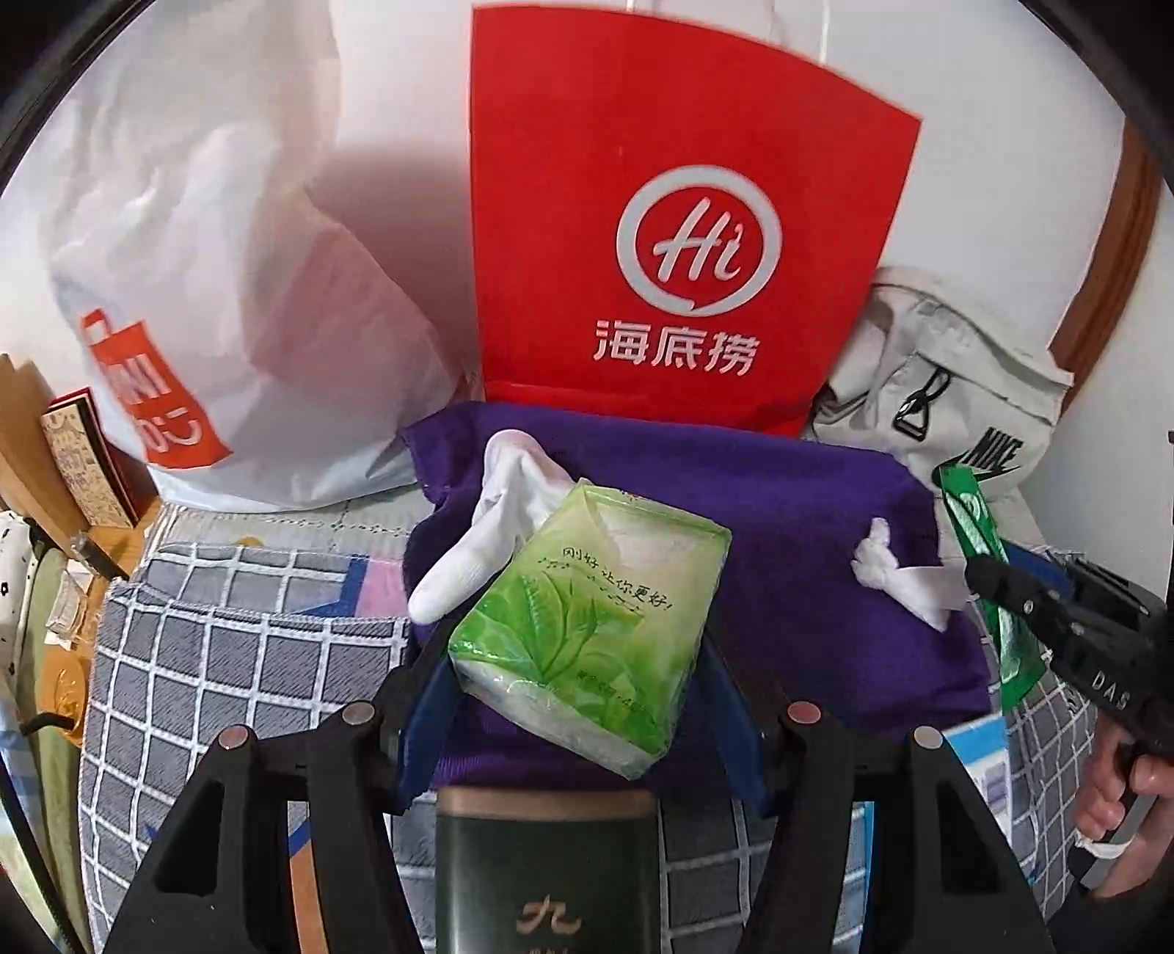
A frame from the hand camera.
Prompt: Comparing closeness to the camera, which of these claims is a mistake: the crumpled white tissue is nearer or the green tissue pack is nearer?
Response: the crumpled white tissue is nearer

Prompt: In a re-render with exponential distance fog, which would show weaker contrast, the green tissue pack or the crumpled white tissue?
Response: the crumpled white tissue

Prompt: Splitting the image with a vertical line between the crumpled white tissue and the white glove, is the crumpled white tissue in the left or right part?
Response: right

Prompt: Which way should I slide the picture under the crop box to centre the crumpled white tissue, left or right?
Response: left

